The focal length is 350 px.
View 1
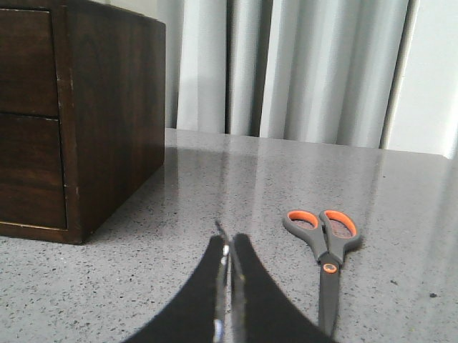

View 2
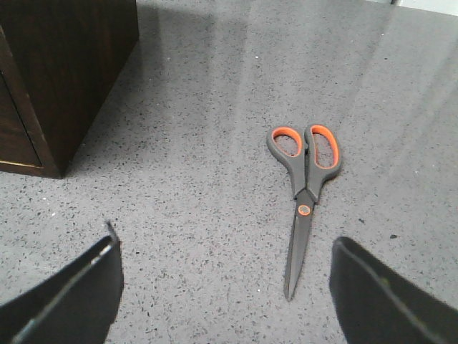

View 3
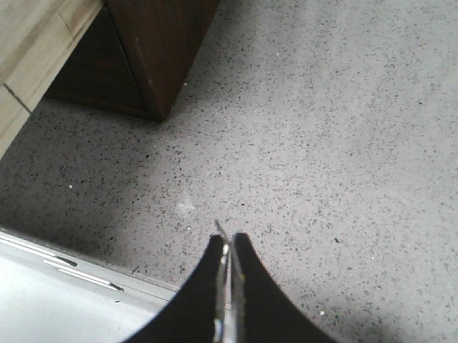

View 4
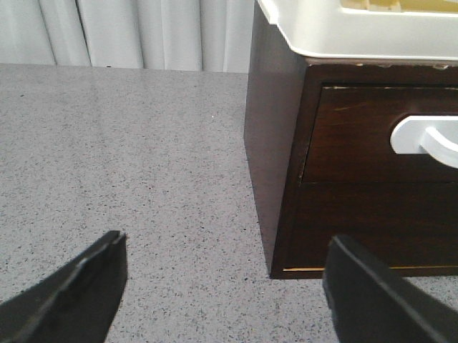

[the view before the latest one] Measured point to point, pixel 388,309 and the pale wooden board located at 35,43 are 25.6 centimeters apart.
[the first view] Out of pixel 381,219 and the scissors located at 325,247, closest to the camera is the scissors located at 325,247.
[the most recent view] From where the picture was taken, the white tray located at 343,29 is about 21.0 centimeters away.
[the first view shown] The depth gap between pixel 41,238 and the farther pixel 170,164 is 23.5 centimeters.
